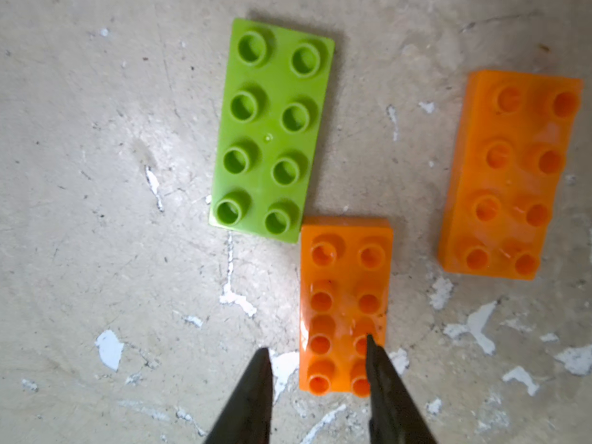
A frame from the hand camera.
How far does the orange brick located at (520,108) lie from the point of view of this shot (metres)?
Approx. 0.10 metres.
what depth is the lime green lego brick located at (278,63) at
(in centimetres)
Approx. 10 centimetres.
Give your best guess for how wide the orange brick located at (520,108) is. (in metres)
Approx. 0.03 metres.
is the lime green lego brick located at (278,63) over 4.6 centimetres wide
No.
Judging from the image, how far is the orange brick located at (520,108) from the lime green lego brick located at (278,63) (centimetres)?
Approx. 7 centimetres.
